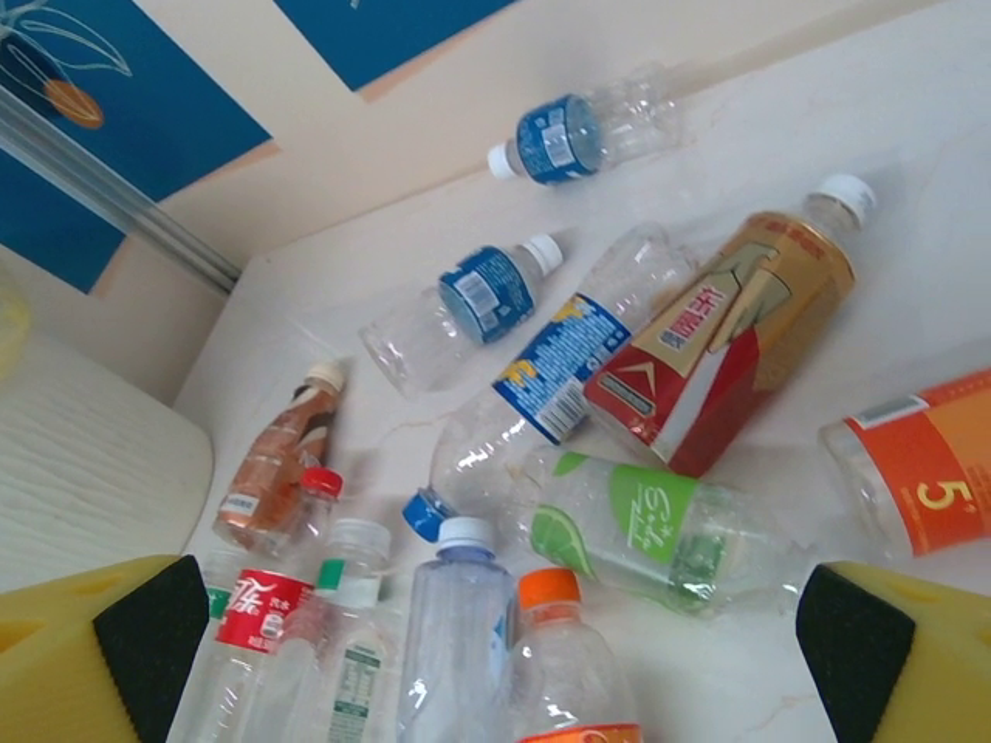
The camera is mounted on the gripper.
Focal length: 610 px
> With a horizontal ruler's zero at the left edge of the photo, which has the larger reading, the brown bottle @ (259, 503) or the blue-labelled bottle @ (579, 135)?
the blue-labelled bottle
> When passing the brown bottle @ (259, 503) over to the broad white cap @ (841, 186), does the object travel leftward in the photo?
no
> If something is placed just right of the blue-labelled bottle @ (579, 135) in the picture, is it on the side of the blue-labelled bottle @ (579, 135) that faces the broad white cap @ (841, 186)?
yes
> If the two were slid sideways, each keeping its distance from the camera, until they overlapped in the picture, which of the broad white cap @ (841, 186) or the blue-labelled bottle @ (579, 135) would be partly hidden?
the blue-labelled bottle
